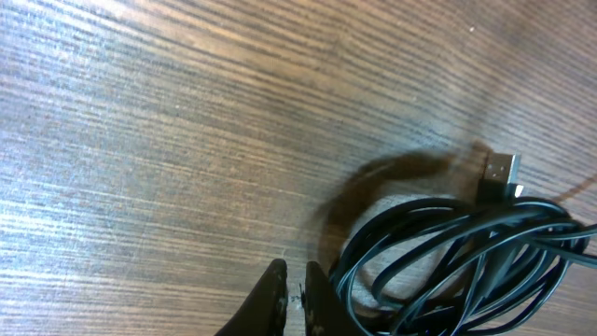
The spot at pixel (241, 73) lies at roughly 0.101 meters from the camera.
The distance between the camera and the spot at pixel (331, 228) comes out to 0.129 meters.
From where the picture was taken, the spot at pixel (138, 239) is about 0.111 meters away.
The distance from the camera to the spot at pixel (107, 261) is 0.111 meters.
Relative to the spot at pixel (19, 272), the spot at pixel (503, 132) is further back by 0.029 meters.
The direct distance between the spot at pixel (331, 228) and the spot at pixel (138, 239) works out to 0.075 meters.
